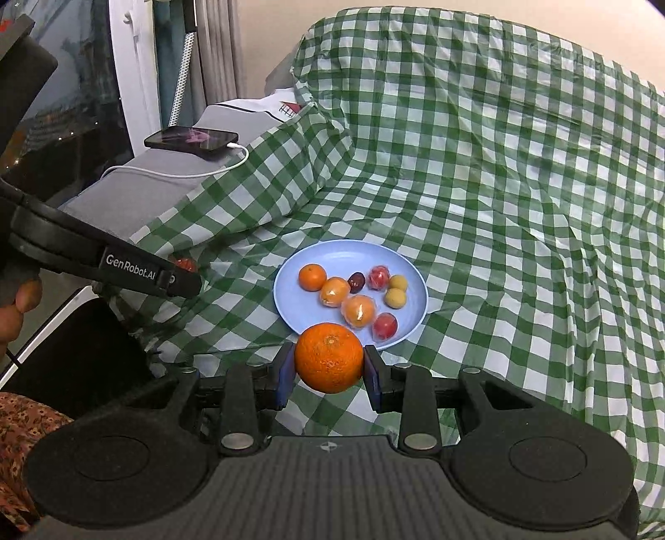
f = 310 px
1. Between the surface at [332, 305] and the surface at [469, 60], which is further from where the shot was taken? Answer in a sentence.
Checking the surface at [469, 60] against the surface at [332, 305], the farther from the camera turns out to be the surface at [469, 60].
2. For the log: distance between the surface at [566, 393] and the surface at [533, 219]? Answer in a sentence.
The direct distance between the surface at [566, 393] and the surface at [533, 219] works out to 39.9 cm.
3. the surface at [449, 303] further than 18 cm from cam
Return a boolean.
true
4. So how far away from us is the surface at [566, 393] in this picture? Answer in a sentence.
From the viewpoint of this photo, the surface at [566, 393] is 27.9 cm away.
